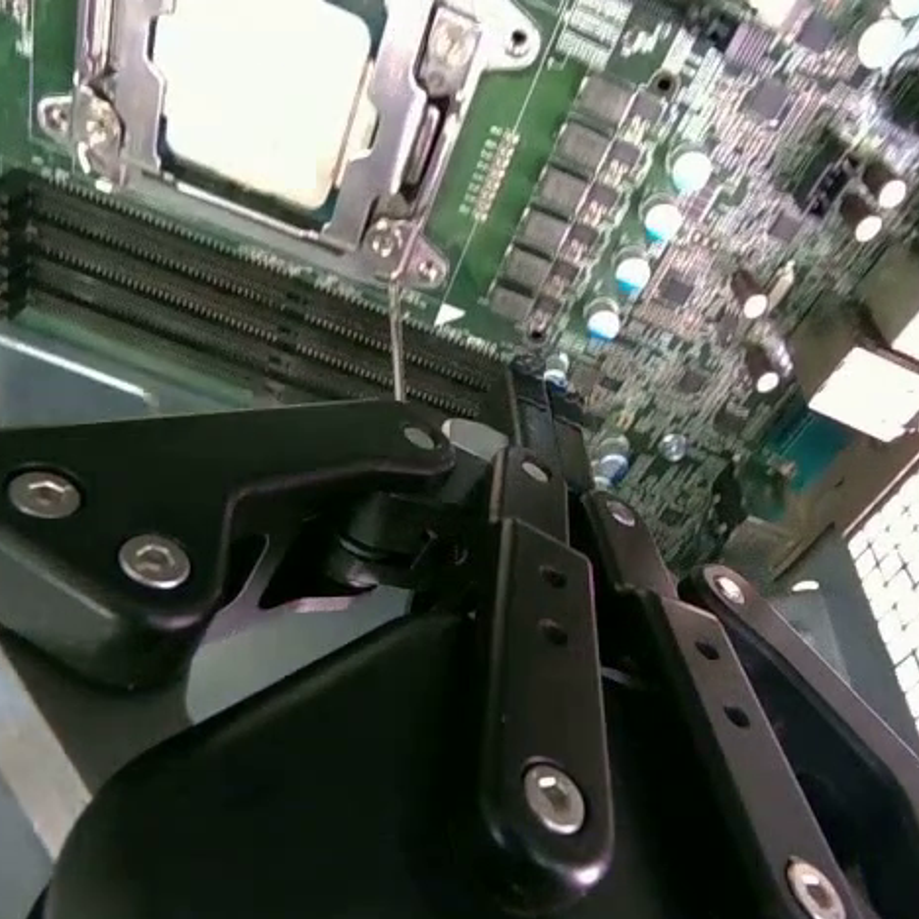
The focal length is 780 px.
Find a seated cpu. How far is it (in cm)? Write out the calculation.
Location: (260, 101)
Edge pixels: (155, 58), (347, 114)
Apparent size = sqrt((347 - 155)**2 + (114 - 58)**2) = 200 px
Physical size ~ 4.3 cm
Distance from the camera = focal length * physical size / apparent size = 780 * 4.3 / 200 = 16.8 cm
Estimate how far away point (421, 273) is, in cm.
19.7
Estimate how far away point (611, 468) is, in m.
0.218
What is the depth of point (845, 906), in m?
0.065
